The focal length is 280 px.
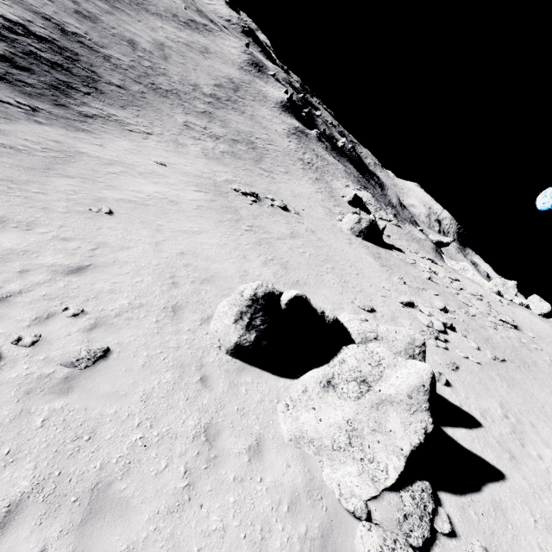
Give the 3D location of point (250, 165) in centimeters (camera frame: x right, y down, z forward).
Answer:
(-357, -1554, 3869)

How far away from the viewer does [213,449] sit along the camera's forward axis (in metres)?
5.91

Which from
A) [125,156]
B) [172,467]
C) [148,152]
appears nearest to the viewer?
[172,467]

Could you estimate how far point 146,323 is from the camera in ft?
26.6

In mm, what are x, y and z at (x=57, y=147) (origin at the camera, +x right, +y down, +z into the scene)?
(-12415, -7273, 15672)

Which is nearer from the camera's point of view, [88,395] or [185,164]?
[88,395]

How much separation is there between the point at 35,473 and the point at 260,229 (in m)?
15.8

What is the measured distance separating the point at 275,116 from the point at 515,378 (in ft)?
265

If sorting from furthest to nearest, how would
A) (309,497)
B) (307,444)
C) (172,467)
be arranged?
(307,444)
(309,497)
(172,467)

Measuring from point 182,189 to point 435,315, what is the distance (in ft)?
59.4

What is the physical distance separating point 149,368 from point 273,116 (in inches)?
3190

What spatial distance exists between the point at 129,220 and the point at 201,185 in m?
10.3

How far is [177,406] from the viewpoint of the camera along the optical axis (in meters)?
6.41

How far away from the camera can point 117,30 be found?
158 ft

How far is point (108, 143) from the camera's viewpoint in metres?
20.2

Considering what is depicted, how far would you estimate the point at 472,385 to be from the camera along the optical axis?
1127 cm

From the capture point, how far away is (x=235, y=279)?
12.0 m

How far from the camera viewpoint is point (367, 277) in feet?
61.2

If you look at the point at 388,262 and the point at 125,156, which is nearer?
the point at 125,156

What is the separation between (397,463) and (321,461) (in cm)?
175

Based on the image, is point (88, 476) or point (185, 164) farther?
point (185, 164)

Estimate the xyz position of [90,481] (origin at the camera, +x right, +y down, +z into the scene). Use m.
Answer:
(-3.21, 3.56, 4.77)

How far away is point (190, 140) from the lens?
1314 inches
